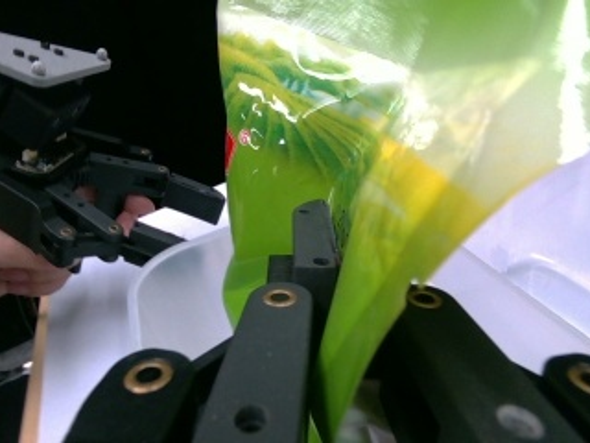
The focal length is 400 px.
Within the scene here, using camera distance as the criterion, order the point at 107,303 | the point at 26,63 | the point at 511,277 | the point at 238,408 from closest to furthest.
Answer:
1. the point at 238,408
2. the point at 26,63
3. the point at 511,277
4. the point at 107,303

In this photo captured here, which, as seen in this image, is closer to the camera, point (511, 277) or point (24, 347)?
point (511, 277)

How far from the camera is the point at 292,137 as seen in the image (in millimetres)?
138

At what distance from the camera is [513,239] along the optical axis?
0.257 meters

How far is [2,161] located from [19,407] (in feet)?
0.654

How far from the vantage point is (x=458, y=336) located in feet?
0.209

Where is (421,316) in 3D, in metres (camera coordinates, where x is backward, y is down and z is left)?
(-0.070, 0.017, -0.022)

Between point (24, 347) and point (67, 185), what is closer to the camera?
point (67, 185)

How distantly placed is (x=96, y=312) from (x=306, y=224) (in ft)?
0.922

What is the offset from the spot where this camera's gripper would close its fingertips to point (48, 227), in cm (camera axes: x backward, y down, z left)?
(-7.8, -0.5, 12.7)

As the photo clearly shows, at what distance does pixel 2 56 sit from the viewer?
0.610 ft

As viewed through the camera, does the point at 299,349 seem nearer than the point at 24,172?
Yes

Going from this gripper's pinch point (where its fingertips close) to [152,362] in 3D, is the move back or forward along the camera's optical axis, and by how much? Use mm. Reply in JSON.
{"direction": "back", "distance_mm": 51}

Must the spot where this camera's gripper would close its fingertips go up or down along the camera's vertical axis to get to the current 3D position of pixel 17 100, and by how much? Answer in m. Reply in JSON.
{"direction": "up", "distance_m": 0.067}

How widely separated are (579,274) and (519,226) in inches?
1.67

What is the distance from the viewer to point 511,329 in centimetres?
20.1

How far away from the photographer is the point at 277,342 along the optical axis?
0.205 ft

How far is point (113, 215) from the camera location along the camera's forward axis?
26.3 centimetres

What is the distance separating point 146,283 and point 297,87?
11.6 cm

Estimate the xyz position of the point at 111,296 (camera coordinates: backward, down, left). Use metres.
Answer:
(-0.334, 0.063, 0.154)

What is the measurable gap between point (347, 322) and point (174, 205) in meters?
0.217

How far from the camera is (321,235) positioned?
0.318ft

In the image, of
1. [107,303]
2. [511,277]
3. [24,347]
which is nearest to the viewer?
[511,277]

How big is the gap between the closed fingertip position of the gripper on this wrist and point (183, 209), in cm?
17.8

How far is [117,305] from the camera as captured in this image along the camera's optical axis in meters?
0.321

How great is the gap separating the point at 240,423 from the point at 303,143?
0.331 ft

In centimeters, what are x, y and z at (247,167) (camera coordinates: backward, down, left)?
(-14.9, -2.0, 1.8)
